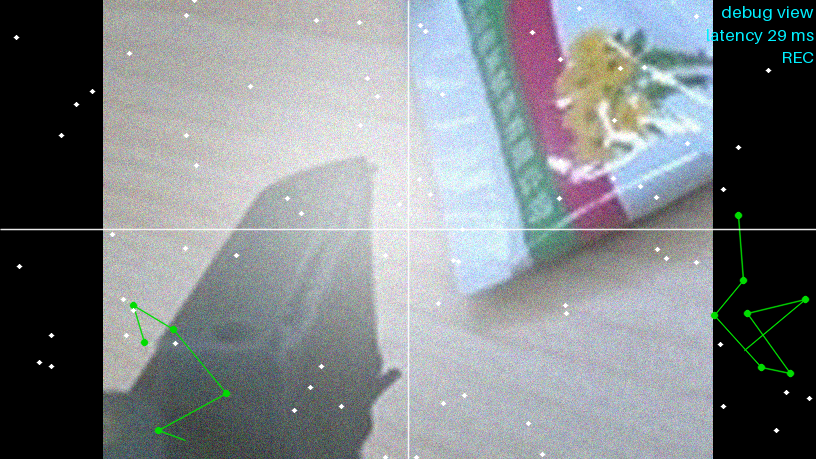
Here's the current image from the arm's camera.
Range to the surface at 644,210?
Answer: 13.4 cm
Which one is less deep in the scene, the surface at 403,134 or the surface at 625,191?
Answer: The surface at 625,191
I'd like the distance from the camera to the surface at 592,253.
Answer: 14.1 cm
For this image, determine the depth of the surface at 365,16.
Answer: 17.9 cm
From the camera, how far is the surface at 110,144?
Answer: 17.8 cm
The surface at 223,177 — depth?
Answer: 16.7 cm
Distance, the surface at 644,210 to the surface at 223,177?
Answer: 6.9 cm
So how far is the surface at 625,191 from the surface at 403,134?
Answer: 4.2 cm
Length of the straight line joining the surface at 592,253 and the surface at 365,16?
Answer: 6.4 cm
